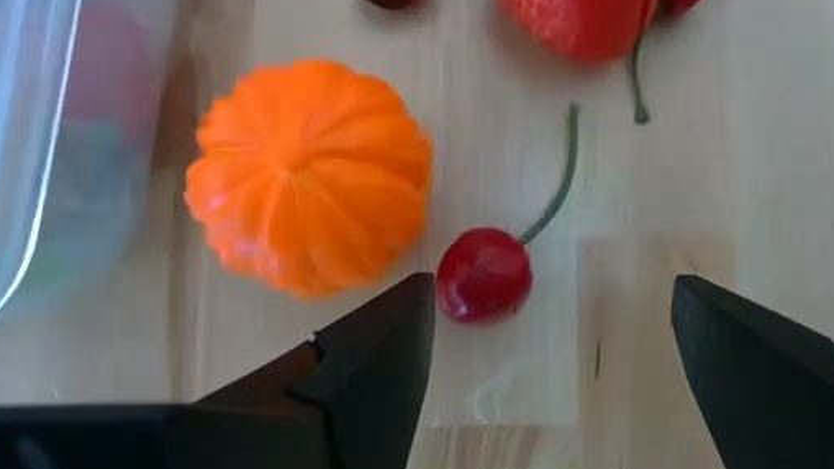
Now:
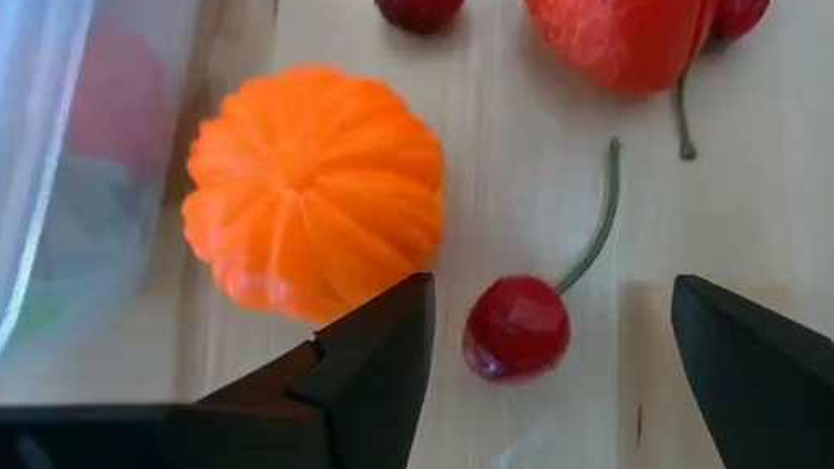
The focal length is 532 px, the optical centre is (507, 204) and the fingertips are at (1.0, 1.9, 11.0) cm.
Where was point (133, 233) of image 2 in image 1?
[125, 195]
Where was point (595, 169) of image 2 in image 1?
[556, 132]
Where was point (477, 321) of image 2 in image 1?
[447, 270]
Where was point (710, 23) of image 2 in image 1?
out of view
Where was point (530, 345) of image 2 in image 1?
[494, 289]
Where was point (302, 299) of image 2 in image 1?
[290, 272]
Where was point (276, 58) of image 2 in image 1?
[255, 34]
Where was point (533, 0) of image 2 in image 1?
out of view
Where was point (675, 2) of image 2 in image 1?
out of view
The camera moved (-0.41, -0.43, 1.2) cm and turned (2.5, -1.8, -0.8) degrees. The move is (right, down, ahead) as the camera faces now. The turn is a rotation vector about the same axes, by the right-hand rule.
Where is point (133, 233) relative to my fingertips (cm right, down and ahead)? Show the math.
Match in image 1: (125, 195)
Lens distortion: small
Without the rotation = (125, 195) rotated by (-2.5, 1.8, 0.8) degrees = (150, 213)
Shift in y = 213 - 233 = -20 px
Pixels from centre = 213 - 204 = 9 px
Depth = (focal length * move down - pixels from centre * move ahead) / shift = (532 * (-0.43) - 9 * 1.2) / (-20) = (-228.76 - 10.8) / (-20) = -239.56 / (-20) = 12.0 cm
Right of the camera = (x - centre x) * depth / focal length = (133 - 507) * 12.0 / 532 = -8.4 cm
Down from the camera = (y - centre y) * depth / focal length = (233 - 204) * 12.0 / 532 = 0.7 cm
From the fingertips = (right, down, depth) - fingertips = (-8.4, 0.7, 12.0) - (1.0, 1.9, 11.0) = (-9.4, -1.2, 1.0) cm
Between the fingers? no
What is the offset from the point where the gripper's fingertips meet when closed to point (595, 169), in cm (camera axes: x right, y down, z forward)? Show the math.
Match in image 1: (556, 132)
Lens distortion: small
Without the rotation = (556, 132) rotated by (-2.5, 1.8, 0.8) degrees = (573, 156)
Shift in x = 573 - 595 = -22 px
Pixels from centre = 573 - 507 = 66 px
Depth = (focal length * move right - pixels from centre * move ahead) / shift = (532 * (-0.41) - 66 * 1.2) / (-22) = (-218.12 - 79.2) / (-22) = -297.32 / (-22) = 13.5 cm
Right of the camera = (x - centre x) * depth / focal length = (595 - 507) * 13.5 / 532 = 2.2 cm
Down from the camera = (y - centre y) * depth / focal length = (169 - 204) * 13.5 / 532 = -0.9 cm
From the fingertips = (right, down, depth) - fingertips = (2.2, -0.9, 13.5) - (1.0, 1.9, 11.0) = (1.2, -2.8, 2.5) cm
Between the fingers? no
